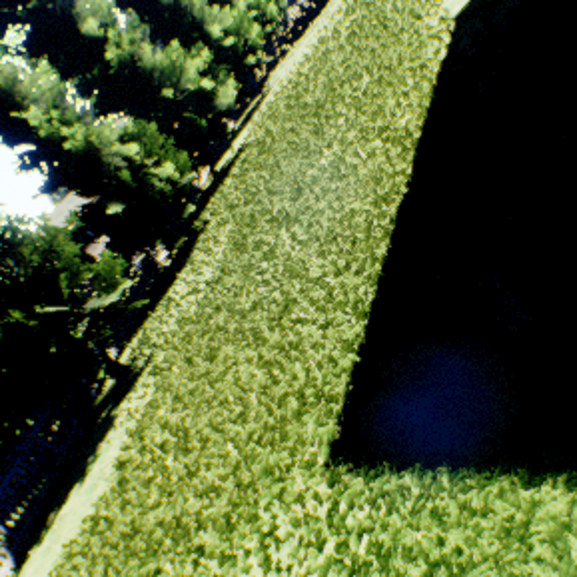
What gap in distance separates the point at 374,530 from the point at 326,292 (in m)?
3.99

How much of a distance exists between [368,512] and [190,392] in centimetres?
656

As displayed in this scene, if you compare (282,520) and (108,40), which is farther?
(108,40)

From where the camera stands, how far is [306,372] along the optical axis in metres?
7.32

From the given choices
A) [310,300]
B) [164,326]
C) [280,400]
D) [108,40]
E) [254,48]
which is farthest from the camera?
[254,48]

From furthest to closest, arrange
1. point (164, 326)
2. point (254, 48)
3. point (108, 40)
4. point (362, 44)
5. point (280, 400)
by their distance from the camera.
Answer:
point (254, 48)
point (108, 40)
point (362, 44)
point (164, 326)
point (280, 400)

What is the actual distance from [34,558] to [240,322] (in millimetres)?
6640

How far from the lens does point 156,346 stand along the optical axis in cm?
1641

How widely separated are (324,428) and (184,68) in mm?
24243

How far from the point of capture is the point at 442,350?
522 cm

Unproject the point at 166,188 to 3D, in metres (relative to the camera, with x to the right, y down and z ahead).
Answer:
(-3.76, -3.21, 21.15)

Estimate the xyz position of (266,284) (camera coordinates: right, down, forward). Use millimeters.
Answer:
(-313, -71, 11092)

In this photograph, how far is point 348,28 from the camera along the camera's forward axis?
23675mm

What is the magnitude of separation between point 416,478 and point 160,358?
442 inches

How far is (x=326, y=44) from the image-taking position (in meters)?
26.2

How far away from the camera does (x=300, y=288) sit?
9376 mm

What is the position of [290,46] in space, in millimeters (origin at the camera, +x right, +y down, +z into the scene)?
(332, -14614, 38876)

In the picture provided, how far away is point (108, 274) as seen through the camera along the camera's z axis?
648 inches

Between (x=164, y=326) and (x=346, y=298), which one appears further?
(x=164, y=326)

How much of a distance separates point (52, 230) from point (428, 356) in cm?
1210

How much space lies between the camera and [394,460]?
488 centimetres

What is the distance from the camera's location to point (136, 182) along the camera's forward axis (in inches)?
857

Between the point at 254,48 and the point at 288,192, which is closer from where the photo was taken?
the point at 288,192
